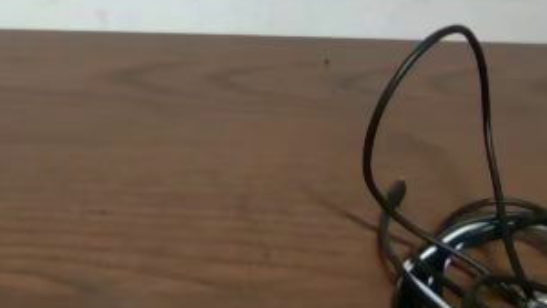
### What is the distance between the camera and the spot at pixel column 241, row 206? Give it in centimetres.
The estimated depth of the spot at pixel column 241, row 206 from the camera is 38.4 cm.

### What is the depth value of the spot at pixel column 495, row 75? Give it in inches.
The estimated depth of the spot at pixel column 495, row 75 from the camera is 23.0 in.

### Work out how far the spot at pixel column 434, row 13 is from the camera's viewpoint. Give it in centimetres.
The distance between the lens and the spot at pixel column 434, row 13 is 63.5 cm.

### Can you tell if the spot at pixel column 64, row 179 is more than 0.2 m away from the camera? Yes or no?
Yes

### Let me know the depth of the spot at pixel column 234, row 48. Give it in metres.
The spot at pixel column 234, row 48 is at a depth of 0.587 m.

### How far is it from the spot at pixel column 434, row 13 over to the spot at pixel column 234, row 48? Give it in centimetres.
Between the spot at pixel column 434, row 13 and the spot at pixel column 234, row 48, the distance is 22.0 cm.

